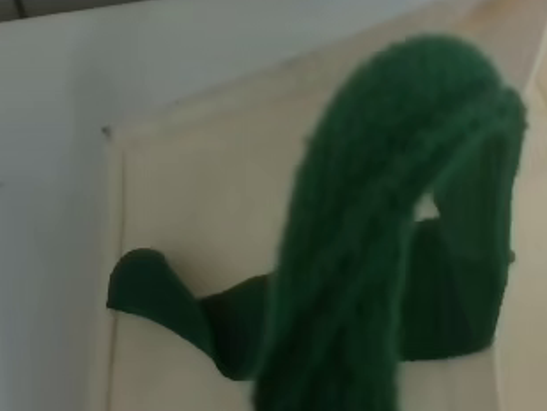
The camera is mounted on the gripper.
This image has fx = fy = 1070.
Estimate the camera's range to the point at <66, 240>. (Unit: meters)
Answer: The camera is 0.478 m from the point at <66, 240>.
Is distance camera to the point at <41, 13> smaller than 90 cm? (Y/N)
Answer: Y
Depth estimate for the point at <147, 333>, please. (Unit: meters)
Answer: Its depth is about 0.452 m.
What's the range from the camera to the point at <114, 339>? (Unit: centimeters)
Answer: It's roughly 46.1 cm from the lens.
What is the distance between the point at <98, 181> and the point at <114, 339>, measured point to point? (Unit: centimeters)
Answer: The distance is about 7.4 cm.
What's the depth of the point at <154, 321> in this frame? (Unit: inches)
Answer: It's roughly 17.3 in from the lens.
